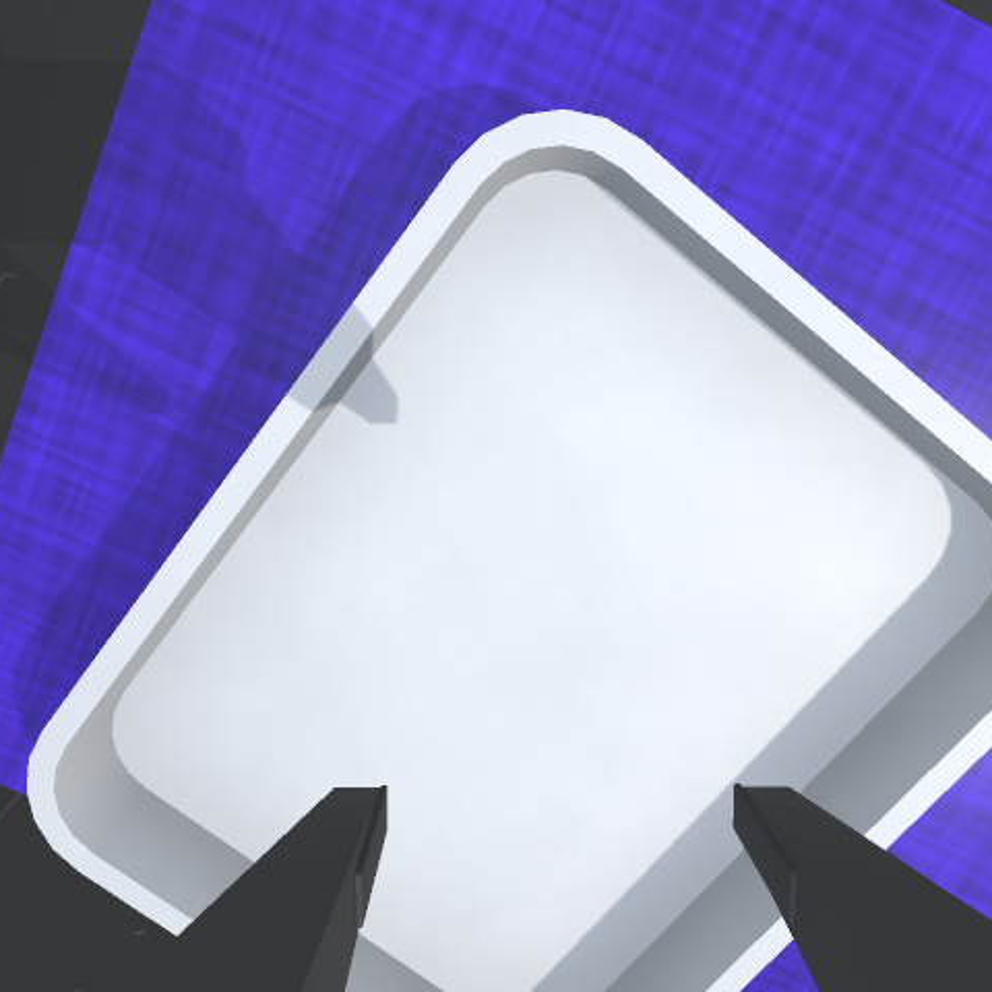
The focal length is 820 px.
Left/right offset of the tray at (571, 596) with respect to the end effector in centimetres? right: 1.4 centimetres
would 22 centimetres of forward travel leave the gripper short of the tray no
